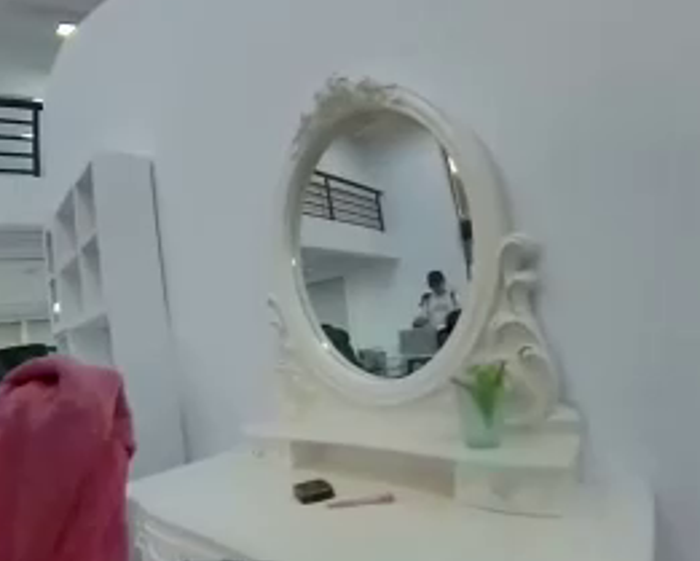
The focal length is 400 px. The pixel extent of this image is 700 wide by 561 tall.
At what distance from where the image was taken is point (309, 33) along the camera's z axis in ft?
3.406

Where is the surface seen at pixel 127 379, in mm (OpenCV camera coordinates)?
(-838, 361, 1342)

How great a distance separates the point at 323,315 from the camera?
1021 millimetres

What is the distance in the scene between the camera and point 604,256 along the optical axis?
651mm

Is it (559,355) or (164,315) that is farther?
(164,315)

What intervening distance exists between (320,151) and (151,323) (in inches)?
37.93

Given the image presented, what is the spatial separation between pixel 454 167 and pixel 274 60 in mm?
661

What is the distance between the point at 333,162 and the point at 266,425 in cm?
67.2

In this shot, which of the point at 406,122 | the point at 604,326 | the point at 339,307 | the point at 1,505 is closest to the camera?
the point at 1,505

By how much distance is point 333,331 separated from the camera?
1.000 meters

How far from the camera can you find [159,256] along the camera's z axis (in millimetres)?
1548

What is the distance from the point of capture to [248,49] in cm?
119.7

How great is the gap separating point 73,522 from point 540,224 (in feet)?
2.530

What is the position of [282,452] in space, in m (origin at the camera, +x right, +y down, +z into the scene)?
(-0.148, 0.402, 0.883)

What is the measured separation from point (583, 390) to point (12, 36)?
5.747 metres

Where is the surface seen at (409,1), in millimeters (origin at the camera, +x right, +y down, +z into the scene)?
(152, -621, 863)

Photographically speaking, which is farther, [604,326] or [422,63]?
[422,63]

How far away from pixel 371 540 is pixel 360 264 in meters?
0.611

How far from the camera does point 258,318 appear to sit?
117.0cm

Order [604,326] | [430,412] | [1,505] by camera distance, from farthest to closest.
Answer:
[430,412]
[604,326]
[1,505]

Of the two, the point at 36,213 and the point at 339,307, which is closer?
the point at 339,307

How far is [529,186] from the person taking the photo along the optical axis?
72.9cm

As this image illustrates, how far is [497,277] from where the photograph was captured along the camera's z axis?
726 mm
